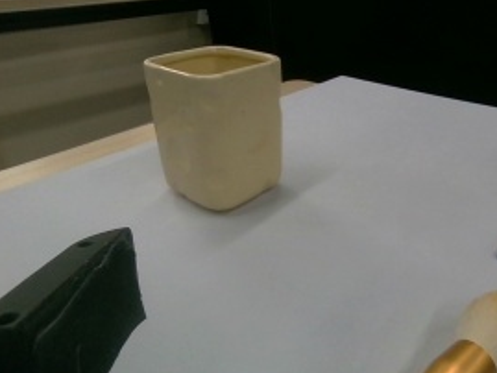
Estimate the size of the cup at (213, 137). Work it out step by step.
Real size: about 13.8 cm
Endpoints: (211, 46), (216, 209)
Apparent size = sqrt((216 - 211)^2 + (209 - 46)^2) = 163 px
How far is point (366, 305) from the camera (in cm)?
23.9
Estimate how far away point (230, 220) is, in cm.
31.4
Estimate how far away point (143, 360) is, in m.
0.21
